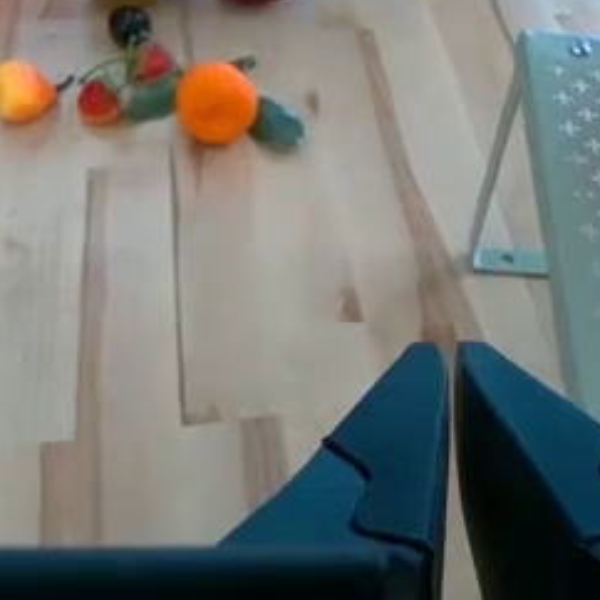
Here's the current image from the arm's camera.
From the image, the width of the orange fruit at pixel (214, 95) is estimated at 4.3 cm.
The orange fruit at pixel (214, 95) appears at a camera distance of 42.5 cm.
